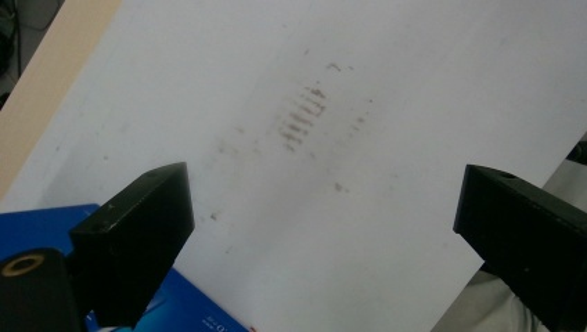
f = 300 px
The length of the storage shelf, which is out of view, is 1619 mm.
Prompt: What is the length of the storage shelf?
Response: The storage shelf is 1619 mm long.

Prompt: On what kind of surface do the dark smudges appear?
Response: A flat, white surface

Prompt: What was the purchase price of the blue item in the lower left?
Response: The photo cannot show its price

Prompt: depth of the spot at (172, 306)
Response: Measured from the camera, the spot at (172, 306) is 11.9in away.

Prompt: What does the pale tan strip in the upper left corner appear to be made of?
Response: Wood or a wood-like material

